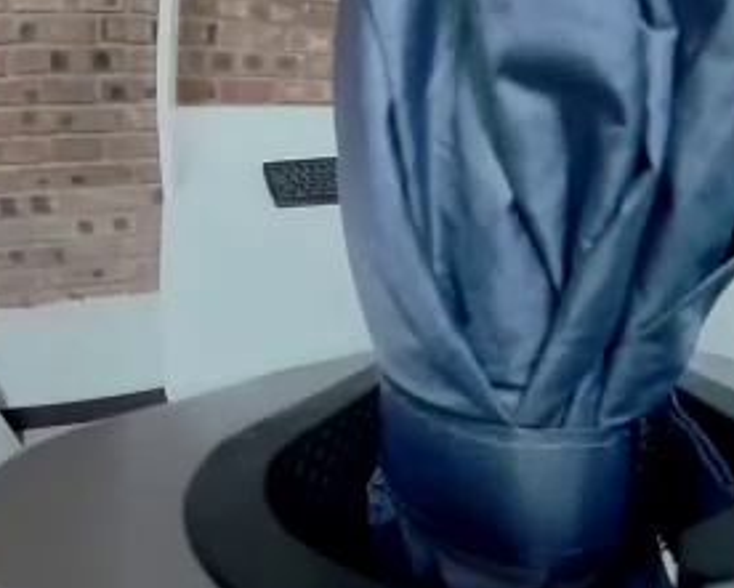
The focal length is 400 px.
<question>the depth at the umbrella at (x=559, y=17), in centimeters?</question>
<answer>4.2 centimeters.</answer>
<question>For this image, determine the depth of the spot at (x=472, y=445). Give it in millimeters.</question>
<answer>75 millimeters.</answer>
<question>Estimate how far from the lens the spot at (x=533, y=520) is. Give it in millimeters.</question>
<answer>76 millimeters.</answer>
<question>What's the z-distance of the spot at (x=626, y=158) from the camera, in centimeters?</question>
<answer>4.7 centimeters.</answer>
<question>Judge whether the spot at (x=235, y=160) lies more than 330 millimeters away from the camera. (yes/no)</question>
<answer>Yes.</answer>
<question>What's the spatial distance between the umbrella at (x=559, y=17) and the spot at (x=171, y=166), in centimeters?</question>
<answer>66.3 centimeters.</answer>
